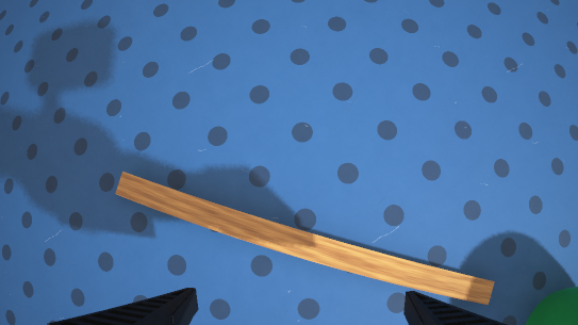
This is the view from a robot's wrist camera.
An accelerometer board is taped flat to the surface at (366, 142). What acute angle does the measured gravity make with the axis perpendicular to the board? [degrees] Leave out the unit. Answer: 0
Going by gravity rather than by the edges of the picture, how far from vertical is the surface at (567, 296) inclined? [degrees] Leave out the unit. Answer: 8
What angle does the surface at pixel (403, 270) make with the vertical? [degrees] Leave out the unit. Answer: 90
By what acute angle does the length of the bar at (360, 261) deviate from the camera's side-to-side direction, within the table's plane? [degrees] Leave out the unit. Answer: 17
